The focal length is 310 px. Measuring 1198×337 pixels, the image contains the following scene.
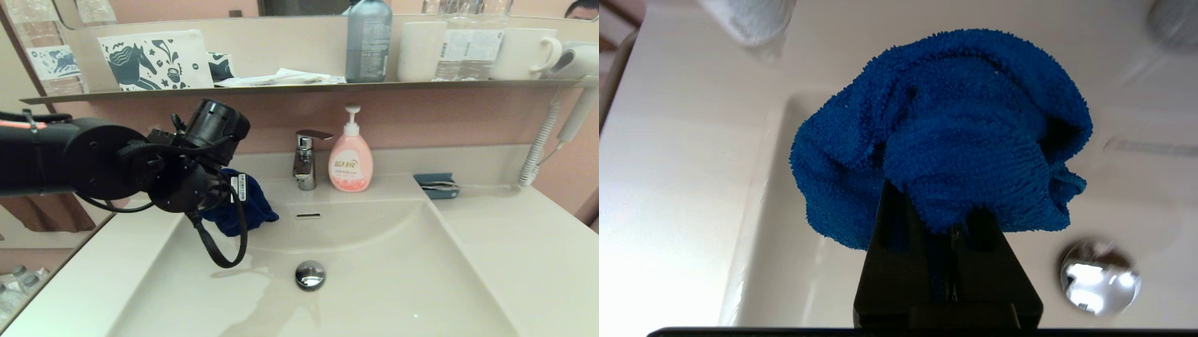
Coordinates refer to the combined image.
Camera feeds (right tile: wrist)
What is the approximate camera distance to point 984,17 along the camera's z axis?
0.285m

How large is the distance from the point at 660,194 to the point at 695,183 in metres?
0.043

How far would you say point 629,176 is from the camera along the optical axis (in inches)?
13.68

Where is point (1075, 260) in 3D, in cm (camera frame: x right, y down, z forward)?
(17.9, 8.8, 30.6)

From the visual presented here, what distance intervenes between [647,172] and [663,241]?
0.279 ft

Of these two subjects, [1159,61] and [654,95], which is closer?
[1159,61]

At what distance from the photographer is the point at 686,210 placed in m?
0.330

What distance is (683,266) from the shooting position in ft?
1.034

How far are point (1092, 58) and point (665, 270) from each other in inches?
18.22

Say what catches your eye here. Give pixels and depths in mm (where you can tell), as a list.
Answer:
- chrome drain plug (1100,275): 298 mm
- towel (944,126)

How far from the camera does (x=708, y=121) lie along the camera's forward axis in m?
0.354

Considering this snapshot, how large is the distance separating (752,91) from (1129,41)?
1.241 feet

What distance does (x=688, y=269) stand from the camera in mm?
314

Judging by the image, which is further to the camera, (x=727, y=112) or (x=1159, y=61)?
(x=727, y=112)

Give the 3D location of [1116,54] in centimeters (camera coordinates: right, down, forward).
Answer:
(18.6, -10.1, 25.8)

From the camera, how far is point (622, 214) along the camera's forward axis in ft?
1.101

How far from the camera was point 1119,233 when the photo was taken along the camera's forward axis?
0.296 meters
